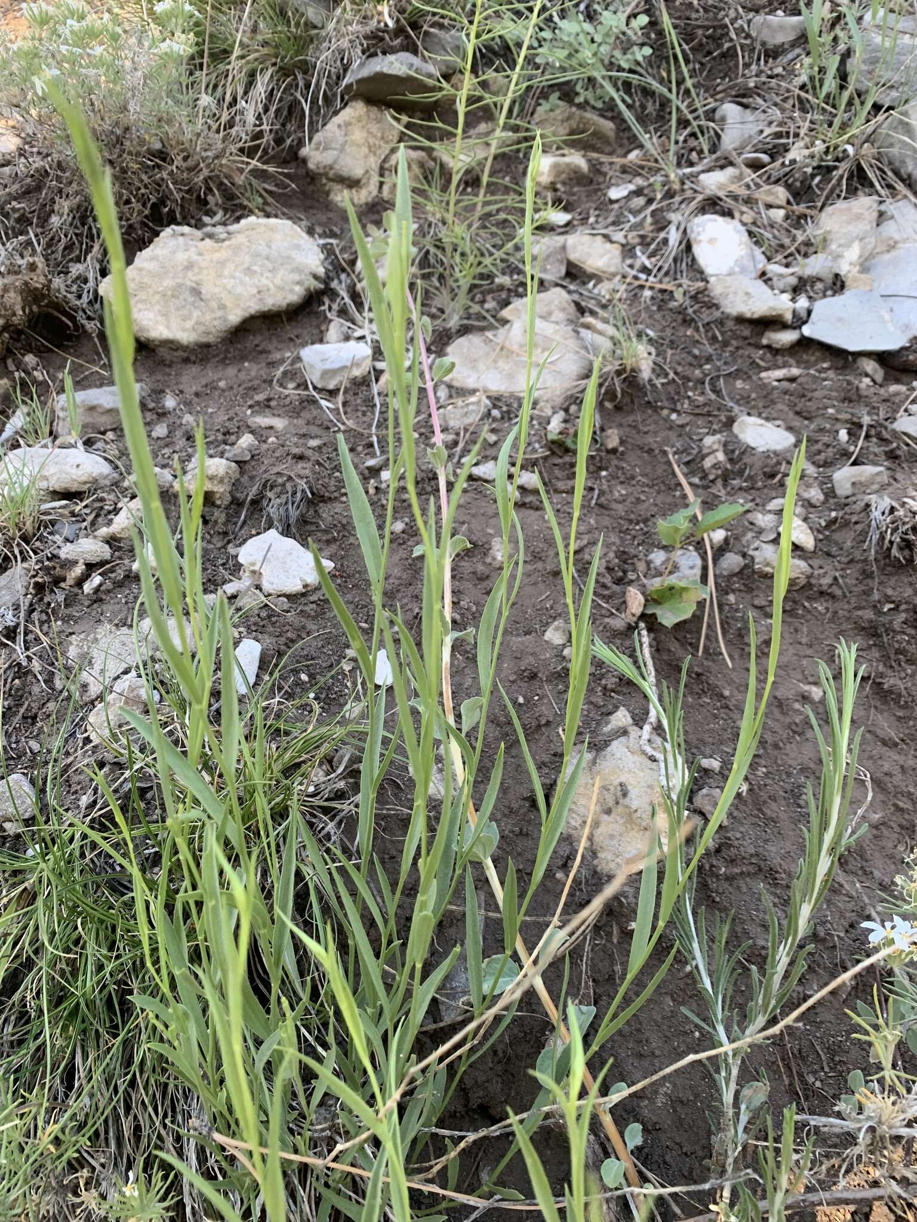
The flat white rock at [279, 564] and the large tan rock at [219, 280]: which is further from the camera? It's the large tan rock.
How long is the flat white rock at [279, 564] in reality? Approximately 4.1 centimetres.
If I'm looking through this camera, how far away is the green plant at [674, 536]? Maybe 58.4 centimetres.
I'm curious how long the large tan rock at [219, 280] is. My estimate is 13.2 centimetres.
